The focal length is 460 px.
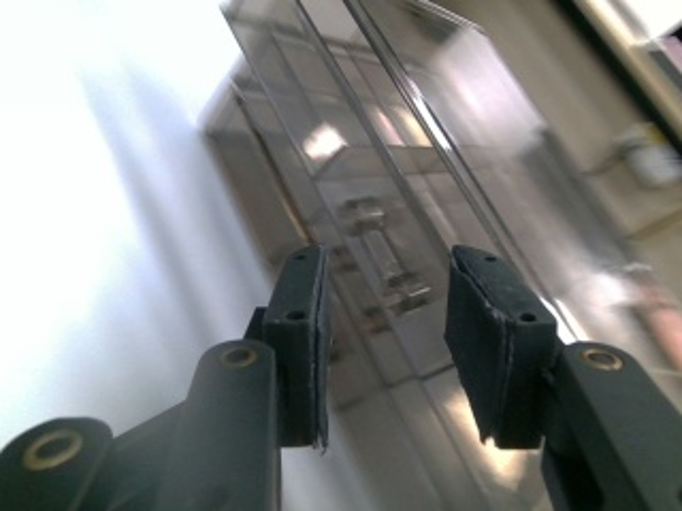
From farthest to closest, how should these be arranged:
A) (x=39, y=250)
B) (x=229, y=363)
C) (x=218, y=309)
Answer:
(x=218, y=309) > (x=39, y=250) > (x=229, y=363)

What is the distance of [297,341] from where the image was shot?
2.99 inches

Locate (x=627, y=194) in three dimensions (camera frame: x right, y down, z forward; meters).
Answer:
(0.896, -0.190, 1.424)

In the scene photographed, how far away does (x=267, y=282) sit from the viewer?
0.21 meters

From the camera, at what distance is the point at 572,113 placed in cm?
154.2

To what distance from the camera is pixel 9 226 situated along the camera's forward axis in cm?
16.3

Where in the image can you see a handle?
[382,256]

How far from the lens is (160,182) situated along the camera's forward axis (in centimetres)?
20.8

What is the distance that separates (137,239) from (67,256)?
0.03m

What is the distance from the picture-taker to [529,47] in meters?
1.60

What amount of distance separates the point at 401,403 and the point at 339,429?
37mm

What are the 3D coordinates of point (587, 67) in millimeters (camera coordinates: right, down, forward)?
(807, -619, 1494)

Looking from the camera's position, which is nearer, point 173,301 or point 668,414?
point 668,414

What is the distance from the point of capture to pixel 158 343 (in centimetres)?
17.2

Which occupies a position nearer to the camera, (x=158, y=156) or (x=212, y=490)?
(x=212, y=490)

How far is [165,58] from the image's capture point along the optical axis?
0.818 feet

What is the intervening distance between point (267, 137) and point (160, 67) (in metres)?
0.09

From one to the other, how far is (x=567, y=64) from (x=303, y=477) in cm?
172.3
